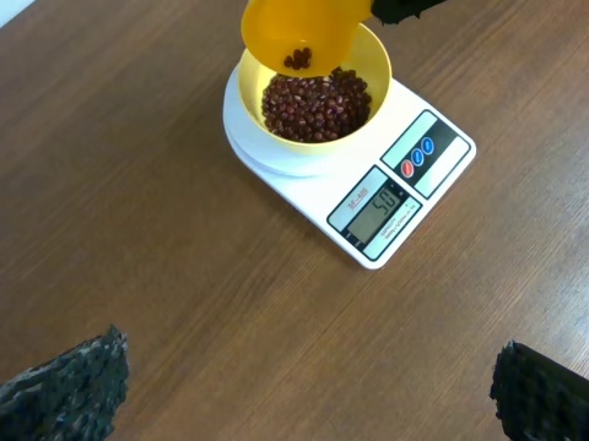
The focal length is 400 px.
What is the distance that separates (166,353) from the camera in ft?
1.135

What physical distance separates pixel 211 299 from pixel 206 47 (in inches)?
10.43

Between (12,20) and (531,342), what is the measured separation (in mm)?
624

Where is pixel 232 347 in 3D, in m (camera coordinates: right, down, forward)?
(-0.052, 0.108, 0.342)

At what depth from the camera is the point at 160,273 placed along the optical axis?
365mm

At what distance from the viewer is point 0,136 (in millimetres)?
422

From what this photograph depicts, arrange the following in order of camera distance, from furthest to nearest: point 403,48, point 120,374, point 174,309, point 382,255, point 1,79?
point 1,79 → point 403,48 → point 174,309 → point 382,255 → point 120,374

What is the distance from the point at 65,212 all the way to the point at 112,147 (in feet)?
0.251

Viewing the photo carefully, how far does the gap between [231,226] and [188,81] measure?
165mm

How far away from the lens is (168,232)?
1.232 feet

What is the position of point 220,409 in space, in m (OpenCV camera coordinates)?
(-0.061, 0.156, 0.329)

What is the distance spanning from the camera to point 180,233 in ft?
1.227

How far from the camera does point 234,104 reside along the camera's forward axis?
0.356 meters

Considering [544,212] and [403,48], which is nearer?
[544,212]

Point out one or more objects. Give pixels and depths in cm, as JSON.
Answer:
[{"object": "scale", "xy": [396, 184], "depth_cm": 34.5}, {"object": "scoop", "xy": [297, 30], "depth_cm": 24.5}, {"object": "bowl", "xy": [381, 75], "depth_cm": 32.0}]

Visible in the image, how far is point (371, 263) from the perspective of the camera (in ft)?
1.092

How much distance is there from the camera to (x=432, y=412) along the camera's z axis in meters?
0.312

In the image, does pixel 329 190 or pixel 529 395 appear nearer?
pixel 529 395
